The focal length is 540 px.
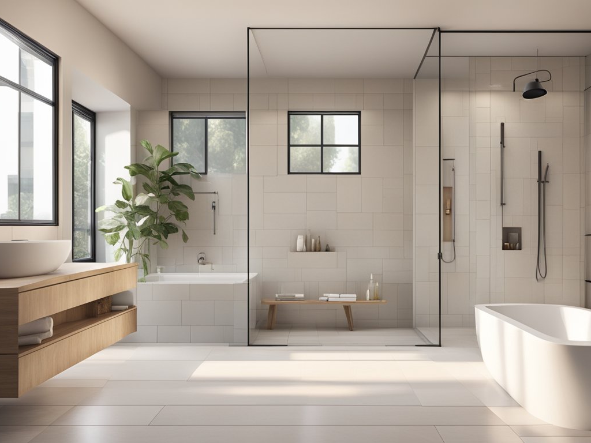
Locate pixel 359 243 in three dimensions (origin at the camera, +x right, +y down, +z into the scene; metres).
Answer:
(0.73, 0.25, 6.08)

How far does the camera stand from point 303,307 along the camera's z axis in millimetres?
5587

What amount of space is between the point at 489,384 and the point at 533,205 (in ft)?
5.79

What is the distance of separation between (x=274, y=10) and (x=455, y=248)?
2714 mm

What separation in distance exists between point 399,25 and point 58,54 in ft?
9.64

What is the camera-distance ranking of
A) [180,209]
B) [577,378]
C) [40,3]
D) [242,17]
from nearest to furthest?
[577,378]
[40,3]
[242,17]
[180,209]

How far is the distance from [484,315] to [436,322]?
4.21 feet

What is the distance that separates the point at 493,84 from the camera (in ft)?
15.9

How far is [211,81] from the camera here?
21.6 feet

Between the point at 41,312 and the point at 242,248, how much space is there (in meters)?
3.76

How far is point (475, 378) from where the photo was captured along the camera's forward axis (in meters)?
3.98

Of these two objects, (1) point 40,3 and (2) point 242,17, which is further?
(2) point 242,17

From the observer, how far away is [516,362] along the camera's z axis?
10.8ft

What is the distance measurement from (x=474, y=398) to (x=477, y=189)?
211 cm

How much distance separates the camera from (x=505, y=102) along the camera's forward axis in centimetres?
482

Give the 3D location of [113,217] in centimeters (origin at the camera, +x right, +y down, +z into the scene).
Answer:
(-201, -5, 602)

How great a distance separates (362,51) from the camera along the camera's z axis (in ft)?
17.7

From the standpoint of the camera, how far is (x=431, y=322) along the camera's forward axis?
5.28m

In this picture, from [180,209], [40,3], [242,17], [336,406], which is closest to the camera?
[336,406]

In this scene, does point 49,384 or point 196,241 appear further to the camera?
point 196,241

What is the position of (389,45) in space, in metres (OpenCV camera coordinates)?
(0.93, -1.74, 5.26)

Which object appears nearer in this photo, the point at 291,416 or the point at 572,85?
the point at 291,416

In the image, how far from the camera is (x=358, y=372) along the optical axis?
4.18 meters
